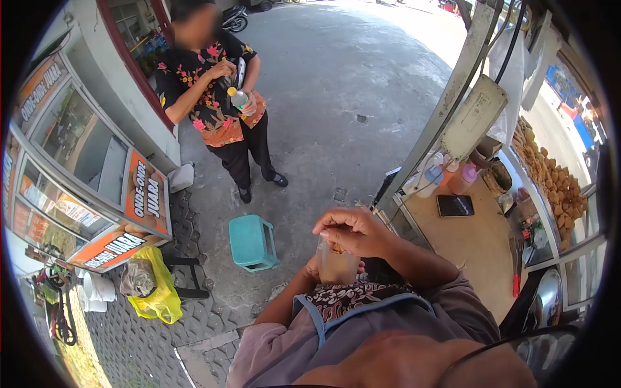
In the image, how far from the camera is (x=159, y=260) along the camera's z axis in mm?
906

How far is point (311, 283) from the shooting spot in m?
0.45

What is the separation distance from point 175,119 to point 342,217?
746 mm

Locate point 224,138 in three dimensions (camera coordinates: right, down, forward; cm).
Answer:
(-41.3, -24.9, 89.6)

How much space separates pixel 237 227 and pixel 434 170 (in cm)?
107.2

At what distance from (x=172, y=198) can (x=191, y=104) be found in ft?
4.77

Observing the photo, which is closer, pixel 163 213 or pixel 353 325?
pixel 353 325

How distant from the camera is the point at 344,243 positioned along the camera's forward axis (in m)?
0.27

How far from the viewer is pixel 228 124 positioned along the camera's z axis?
83.9 cm

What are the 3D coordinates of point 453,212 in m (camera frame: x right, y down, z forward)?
(1.032, 0.166, 1.143)

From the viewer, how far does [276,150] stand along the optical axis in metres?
1.88

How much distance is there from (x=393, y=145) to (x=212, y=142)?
5.156 feet

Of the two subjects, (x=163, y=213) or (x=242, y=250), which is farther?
(x=163, y=213)

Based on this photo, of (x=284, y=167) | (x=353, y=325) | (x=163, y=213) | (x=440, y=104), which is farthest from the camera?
(x=284, y=167)

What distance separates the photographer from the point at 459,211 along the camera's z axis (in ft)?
3.58

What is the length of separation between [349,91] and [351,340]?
268.7cm

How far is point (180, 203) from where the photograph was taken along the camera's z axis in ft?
5.45

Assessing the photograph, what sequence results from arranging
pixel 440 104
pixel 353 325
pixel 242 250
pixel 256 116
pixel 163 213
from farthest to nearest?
pixel 163 213, pixel 242 250, pixel 256 116, pixel 440 104, pixel 353 325

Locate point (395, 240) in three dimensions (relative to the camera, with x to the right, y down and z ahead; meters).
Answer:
(0.129, 0.077, 0.269)

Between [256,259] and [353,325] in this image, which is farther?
[256,259]

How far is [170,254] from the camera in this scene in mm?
1465

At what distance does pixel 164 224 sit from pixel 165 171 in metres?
0.59

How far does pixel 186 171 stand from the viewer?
1.71 meters
